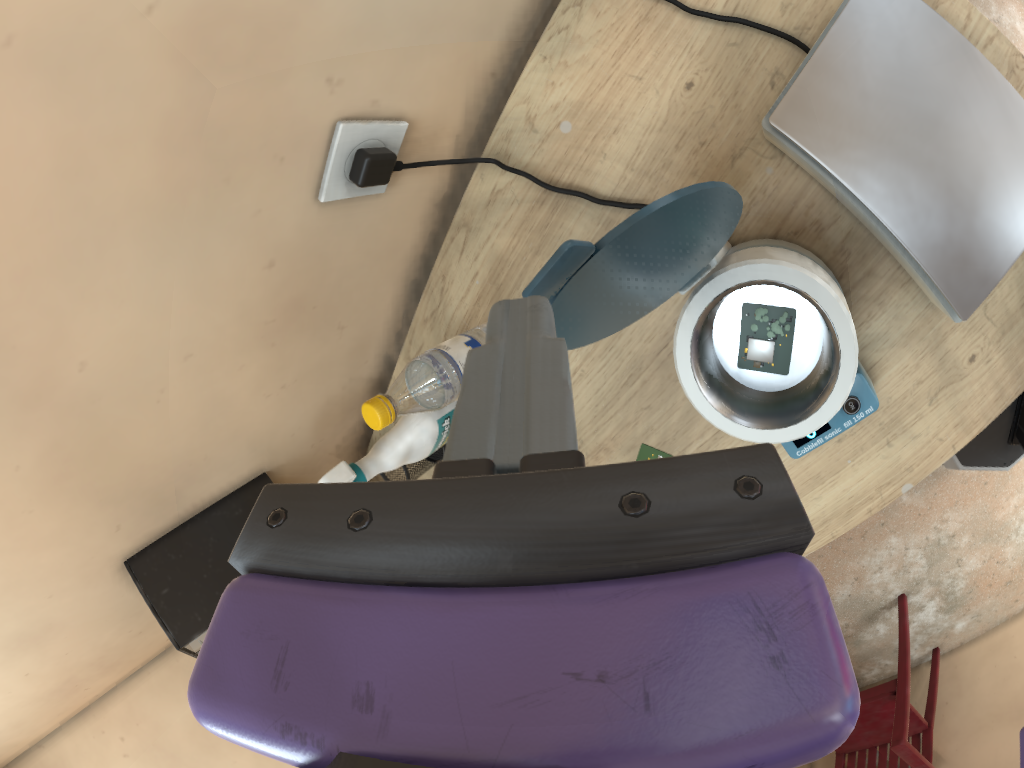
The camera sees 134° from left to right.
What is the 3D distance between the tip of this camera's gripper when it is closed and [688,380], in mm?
227

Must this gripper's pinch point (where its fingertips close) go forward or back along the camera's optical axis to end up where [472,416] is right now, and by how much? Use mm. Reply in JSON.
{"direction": "back", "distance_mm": 55}

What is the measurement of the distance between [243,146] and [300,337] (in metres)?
0.279

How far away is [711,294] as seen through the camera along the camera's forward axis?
295 millimetres

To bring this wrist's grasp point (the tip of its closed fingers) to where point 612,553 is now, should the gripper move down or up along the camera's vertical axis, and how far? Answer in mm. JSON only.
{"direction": "down", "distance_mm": 41}

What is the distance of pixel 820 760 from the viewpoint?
1.125 m

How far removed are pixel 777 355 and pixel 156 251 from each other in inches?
20.49

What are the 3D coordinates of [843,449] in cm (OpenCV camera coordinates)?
(34.5, 6.8, 36.0)

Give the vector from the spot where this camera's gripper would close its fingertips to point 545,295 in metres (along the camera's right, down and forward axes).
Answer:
(0.010, -0.021, 0.039)

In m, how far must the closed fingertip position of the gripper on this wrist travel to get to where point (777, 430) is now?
0.261

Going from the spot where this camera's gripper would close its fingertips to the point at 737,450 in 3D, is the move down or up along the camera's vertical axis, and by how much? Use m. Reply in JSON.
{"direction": "down", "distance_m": 0.029}

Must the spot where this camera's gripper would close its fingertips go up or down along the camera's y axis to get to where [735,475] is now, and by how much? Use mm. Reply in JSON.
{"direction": "down", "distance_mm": 32}

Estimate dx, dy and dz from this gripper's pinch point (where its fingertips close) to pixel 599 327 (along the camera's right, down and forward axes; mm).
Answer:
(51, -18, 120)

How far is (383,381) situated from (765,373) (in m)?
0.651

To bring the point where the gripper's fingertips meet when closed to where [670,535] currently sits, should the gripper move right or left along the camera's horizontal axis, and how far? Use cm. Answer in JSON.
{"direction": "right", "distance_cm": 1.7}

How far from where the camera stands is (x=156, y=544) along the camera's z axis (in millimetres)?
479

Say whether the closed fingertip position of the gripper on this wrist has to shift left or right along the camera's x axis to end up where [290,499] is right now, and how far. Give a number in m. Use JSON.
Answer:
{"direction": "left", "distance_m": 0.046}

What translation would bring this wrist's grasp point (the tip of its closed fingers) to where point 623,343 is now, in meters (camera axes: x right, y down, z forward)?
(0.117, -0.026, 0.315)

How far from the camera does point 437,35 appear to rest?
31.0 centimetres

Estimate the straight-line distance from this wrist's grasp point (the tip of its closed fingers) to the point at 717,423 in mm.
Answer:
248
